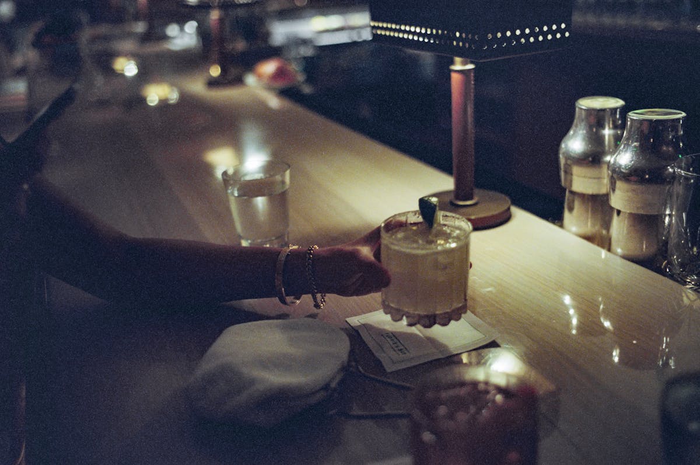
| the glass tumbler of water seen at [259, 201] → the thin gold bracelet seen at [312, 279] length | 16.7 cm. |
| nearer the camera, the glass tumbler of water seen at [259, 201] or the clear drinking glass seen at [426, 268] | The clear drinking glass. |
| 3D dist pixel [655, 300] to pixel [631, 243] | 10.1 cm. |
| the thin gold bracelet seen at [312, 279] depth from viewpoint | 90.4 cm. |
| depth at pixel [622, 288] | 93.0 cm. |
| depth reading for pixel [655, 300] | 90.2 cm. |
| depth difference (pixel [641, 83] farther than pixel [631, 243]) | 38.2 cm. |
